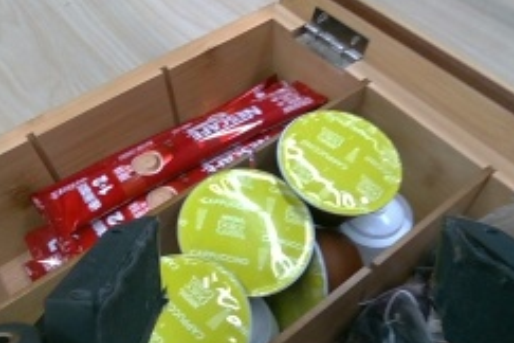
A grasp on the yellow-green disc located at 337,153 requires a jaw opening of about 52 millimetres.
